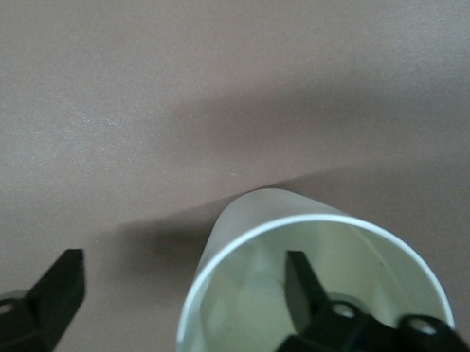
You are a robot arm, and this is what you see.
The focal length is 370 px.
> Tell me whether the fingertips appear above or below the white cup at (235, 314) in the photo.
Above.
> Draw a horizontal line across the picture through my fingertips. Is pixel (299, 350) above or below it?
Below.
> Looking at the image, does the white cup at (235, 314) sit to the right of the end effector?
Yes.
